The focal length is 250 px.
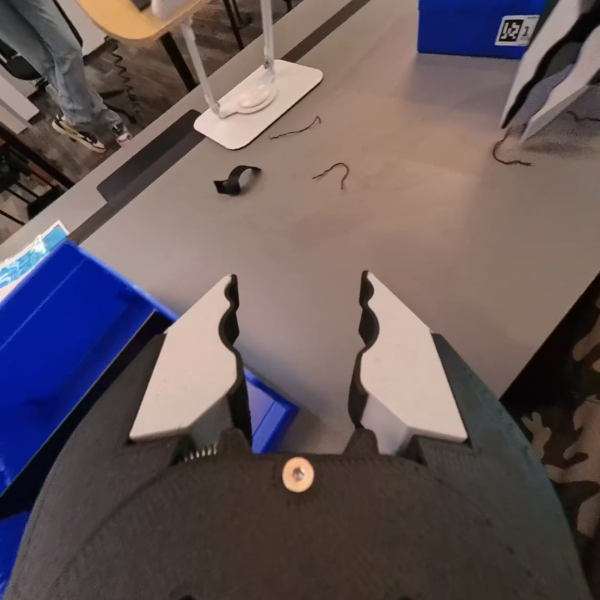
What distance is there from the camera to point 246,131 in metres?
0.441

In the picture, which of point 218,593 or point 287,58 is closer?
point 218,593

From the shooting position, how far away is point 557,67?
26.4 centimetres

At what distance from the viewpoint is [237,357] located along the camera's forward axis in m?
0.081

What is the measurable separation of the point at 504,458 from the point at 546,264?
268mm

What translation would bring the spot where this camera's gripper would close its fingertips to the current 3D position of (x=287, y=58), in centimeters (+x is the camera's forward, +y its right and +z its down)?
(36.4, -2.7, -47.8)

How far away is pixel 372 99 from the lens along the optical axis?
395mm

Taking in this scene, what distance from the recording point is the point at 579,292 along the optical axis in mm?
220

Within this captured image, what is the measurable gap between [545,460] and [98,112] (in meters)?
2.800

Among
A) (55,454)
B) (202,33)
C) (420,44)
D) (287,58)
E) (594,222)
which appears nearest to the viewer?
(55,454)

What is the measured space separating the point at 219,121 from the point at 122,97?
285.0 centimetres

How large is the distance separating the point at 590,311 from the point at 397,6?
0.637 m

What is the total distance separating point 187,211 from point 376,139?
0.996ft

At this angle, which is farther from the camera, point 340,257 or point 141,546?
point 340,257

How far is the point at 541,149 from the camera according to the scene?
0.285 metres

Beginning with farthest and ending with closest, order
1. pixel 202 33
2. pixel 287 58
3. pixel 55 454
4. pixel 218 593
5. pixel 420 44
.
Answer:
1. pixel 202 33
2. pixel 287 58
3. pixel 420 44
4. pixel 55 454
5. pixel 218 593

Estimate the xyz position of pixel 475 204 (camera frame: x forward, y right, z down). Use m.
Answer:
(0.279, 0.194, -0.106)

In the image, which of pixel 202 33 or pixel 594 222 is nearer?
pixel 594 222

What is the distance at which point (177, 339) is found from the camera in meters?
0.087

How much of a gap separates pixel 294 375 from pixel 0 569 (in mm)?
256

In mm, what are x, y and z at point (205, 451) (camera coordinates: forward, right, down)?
(67, -25, 40)

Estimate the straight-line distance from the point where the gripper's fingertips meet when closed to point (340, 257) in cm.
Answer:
15.4

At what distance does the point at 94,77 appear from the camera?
9.312 ft

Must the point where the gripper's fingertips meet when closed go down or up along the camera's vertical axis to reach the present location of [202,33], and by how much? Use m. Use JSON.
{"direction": "up", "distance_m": 2.712}

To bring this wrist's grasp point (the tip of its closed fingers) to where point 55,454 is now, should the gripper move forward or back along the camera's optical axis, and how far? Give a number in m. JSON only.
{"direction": "forward", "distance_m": 0.060}

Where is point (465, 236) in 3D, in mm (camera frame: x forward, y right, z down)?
(267, 176, -67)

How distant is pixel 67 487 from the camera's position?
0.166 feet
